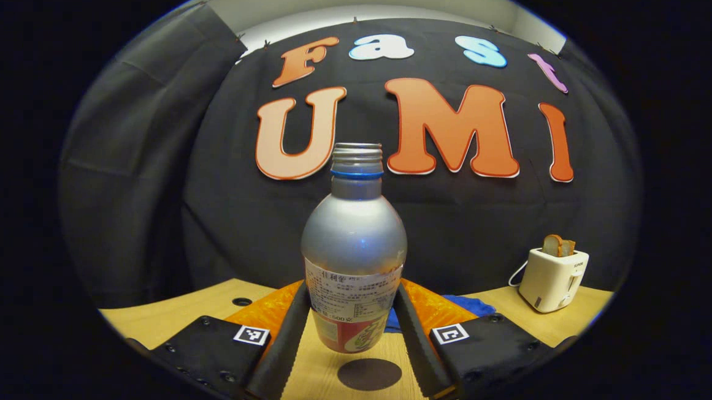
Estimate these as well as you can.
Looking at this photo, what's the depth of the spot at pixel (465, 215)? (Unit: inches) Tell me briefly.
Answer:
The depth is 16.3 in.
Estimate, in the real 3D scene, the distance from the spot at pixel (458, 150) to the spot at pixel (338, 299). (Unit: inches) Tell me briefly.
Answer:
About 17.9 in.
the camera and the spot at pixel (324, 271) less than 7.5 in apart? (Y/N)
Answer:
Y
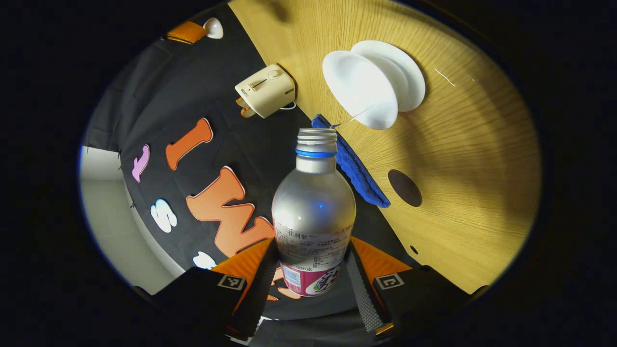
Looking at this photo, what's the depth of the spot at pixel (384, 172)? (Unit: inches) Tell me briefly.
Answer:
The depth is 11.9 in.
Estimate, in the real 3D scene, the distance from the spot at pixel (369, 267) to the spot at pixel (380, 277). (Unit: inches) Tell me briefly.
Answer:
About 0.7 in.
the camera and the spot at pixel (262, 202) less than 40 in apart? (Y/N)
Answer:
Y
